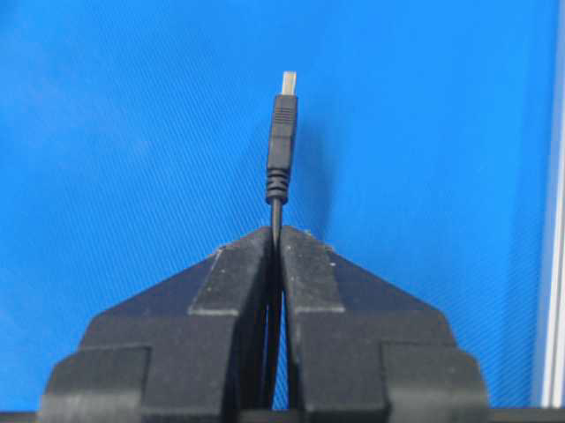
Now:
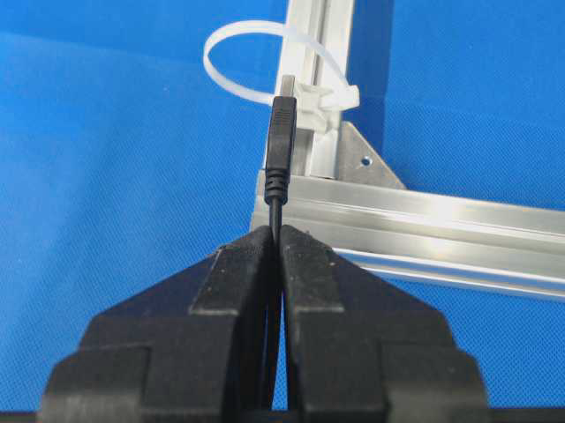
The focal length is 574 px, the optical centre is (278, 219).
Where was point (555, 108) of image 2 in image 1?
out of view
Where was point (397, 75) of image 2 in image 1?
out of view
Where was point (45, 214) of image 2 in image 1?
out of view
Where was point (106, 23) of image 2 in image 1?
out of view
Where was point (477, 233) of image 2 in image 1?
out of view
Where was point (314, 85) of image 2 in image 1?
out of view
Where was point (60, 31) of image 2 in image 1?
out of view
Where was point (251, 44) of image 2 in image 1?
out of view
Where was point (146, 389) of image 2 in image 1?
on the gripper
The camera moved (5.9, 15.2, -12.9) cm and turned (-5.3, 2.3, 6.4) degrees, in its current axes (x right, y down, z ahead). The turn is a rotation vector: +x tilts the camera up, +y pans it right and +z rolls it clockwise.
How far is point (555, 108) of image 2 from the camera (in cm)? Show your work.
Same point in image 1: out of view, so can't triangulate
Depth by eye ≈ 27.3 cm
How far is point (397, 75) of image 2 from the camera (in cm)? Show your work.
Same point in image 1: out of view, so can't triangulate
Depth by eye ≈ 27.7 cm
